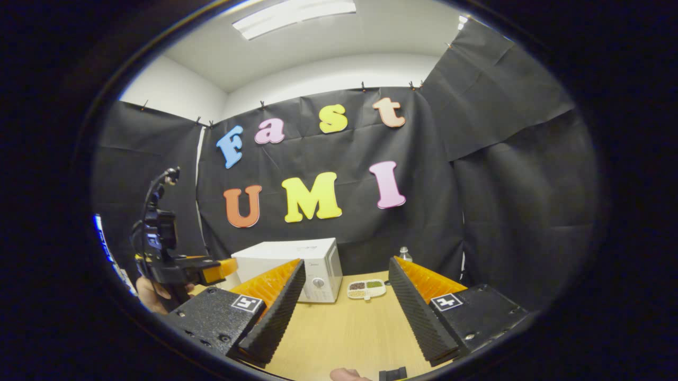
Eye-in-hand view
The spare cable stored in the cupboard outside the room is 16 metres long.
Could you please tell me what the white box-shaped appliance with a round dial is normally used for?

Heating food

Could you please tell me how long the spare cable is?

The spare cable is 16 metres long.

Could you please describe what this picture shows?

A fisheye view from a gripper shows a wooden table with a white appliance and a few small items on it, in front of black curtains decorated with colourful letters, with another gripper-like device held at the left.

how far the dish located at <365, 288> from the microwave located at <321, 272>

Roughly 24.5 cm.

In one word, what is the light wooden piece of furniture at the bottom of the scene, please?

Table

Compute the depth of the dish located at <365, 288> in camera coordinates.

Roughly 61.0 cm.

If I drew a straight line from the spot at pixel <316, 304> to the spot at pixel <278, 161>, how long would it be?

Roughly 91.8 cm.

